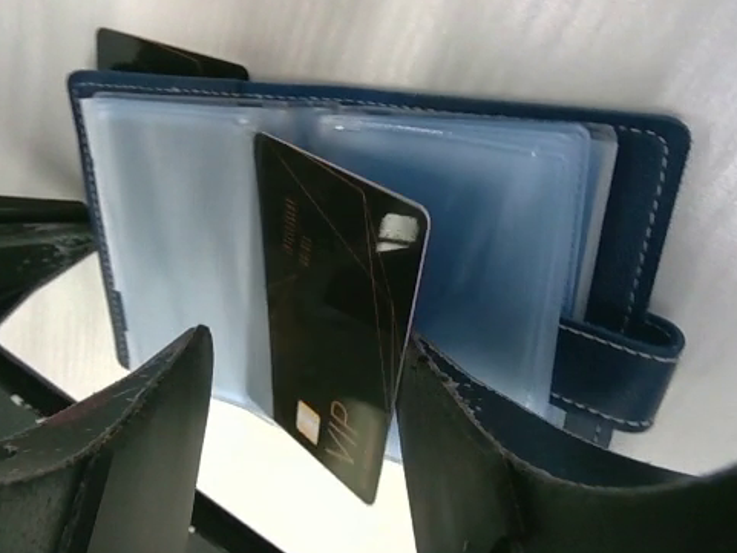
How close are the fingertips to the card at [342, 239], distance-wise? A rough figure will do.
~3 centimeters.
